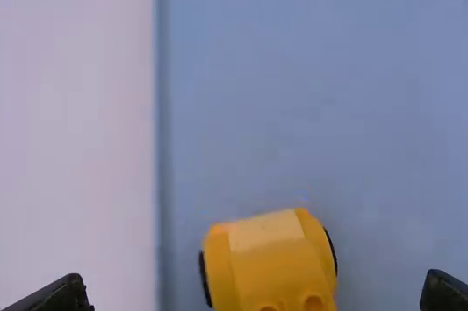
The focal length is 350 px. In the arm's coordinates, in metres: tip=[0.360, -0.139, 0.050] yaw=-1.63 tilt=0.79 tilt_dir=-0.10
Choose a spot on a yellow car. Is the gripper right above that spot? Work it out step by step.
Yellow car: at (270, 265)
Going straight down, the gripper lands at: (252, 290)
Gap right in the picture ≈ 0.007 m
Gap up in the picture ≈ 0.008 m
Picture right, in the arm's axes = (cos(yaw), sin(yaw)) = (cos(-1.63), sin(-1.63)) = (-0.059, -0.998)
Picture up, in the arm's axes = (-sin(yaw), cos(yaw)) = (0.998, -0.059)
Move = gap right × picture right + gap up × picture up = 0.007 × (-0.059, -0.998) + 0.008 × (0.998, -0.059) = (0.008, -0.007) m
Target = tip + move = (0.360, -0.139) + (0.008, -0.007) = (0.368, -0.146) m
Length of the move = √(0.008² + (-0.007)²) = 0.011 m
Lined up (within 0.02 m)? 0.011 < 0.02, so yes
